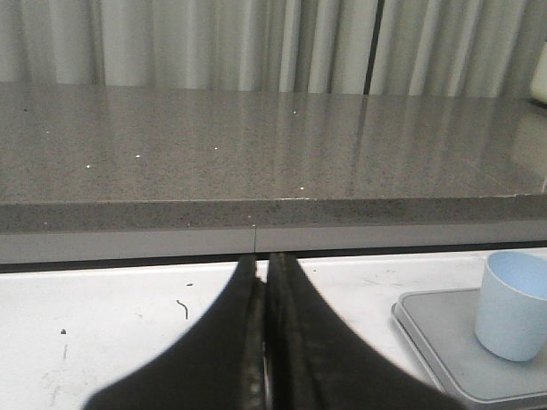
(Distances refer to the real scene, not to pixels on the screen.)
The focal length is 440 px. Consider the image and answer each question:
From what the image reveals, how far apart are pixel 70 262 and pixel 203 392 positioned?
572 millimetres

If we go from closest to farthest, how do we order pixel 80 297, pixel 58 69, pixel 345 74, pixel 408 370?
pixel 408 370, pixel 80 297, pixel 58 69, pixel 345 74

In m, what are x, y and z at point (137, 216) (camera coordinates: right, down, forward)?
(-0.169, 0.014, 0.548)

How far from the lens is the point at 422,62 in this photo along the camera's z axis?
1.20m

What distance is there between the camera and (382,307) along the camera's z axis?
1.764 ft

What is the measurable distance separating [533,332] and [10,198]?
1.870 ft

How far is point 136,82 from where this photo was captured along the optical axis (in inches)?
43.85

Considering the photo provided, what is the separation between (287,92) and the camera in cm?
118.3

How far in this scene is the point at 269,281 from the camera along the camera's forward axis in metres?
0.12

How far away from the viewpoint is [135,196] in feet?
1.81

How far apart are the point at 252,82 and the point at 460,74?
59.7 centimetres

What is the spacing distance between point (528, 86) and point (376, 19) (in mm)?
536

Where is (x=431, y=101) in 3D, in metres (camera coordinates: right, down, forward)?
(0.433, -0.284, 1.199)

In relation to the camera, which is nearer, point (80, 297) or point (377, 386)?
point (377, 386)

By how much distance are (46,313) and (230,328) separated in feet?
1.58

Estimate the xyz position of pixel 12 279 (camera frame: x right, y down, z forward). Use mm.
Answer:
(-317, 89, 537)

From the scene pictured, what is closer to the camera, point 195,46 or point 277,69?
point 195,46

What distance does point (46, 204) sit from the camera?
51.9 centimetres

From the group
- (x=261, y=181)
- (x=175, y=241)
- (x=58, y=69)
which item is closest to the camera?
(x=175, y=241)

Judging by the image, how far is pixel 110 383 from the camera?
1.318 ft

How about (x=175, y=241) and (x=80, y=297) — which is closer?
(x=80, y=297)

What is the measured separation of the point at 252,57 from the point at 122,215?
71.6cm

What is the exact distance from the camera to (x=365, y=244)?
2.093ft
